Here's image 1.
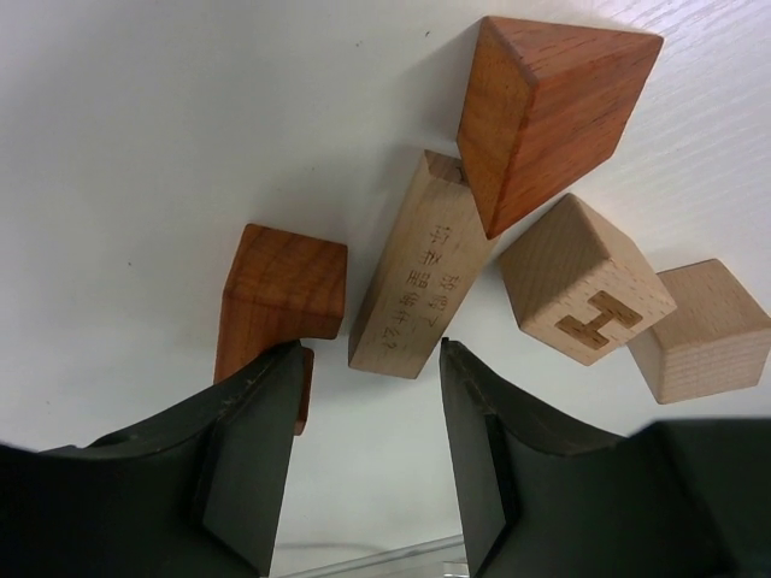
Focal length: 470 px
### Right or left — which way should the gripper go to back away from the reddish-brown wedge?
Left

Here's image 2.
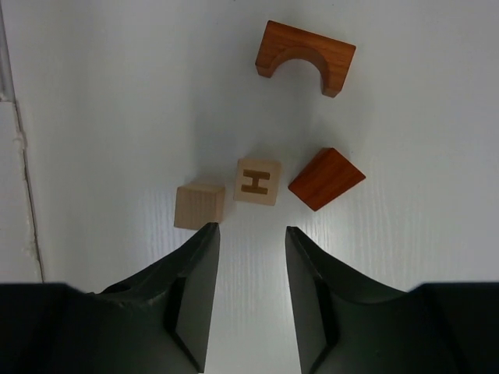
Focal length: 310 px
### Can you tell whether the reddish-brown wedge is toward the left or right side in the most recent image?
Right

